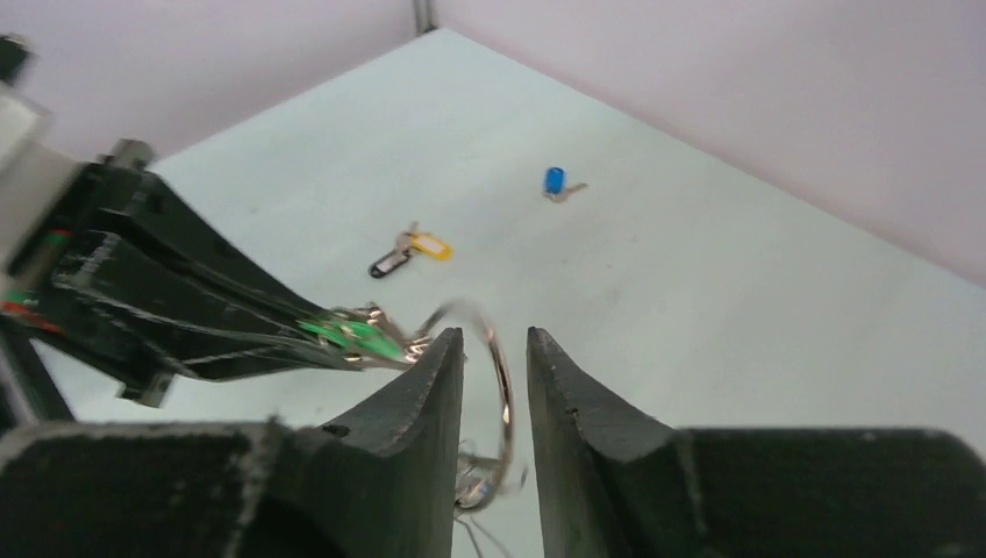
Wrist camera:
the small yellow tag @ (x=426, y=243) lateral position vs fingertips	0.077 m to the left
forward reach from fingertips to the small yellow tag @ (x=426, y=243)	0.294 m
